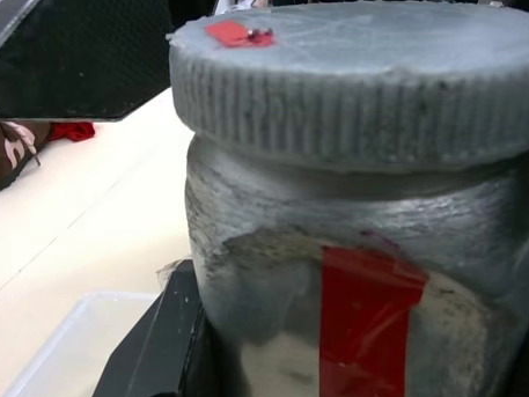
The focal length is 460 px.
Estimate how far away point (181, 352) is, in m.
0.063
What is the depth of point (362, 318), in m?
0.057
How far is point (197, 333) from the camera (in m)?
0.066
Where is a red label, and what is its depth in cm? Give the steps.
Pixel: (364, 322)
Endpoints: (320, 371), (405, 374)
Apparent span = √((405 − 320)² + (374 − 371)²) = 85 px
Physical span ≈ 1.1 cm
Distance from the camera = focal length × physical span ÷ apparent span = 460 × 1.1 ÷ 85 = 6.0 cm
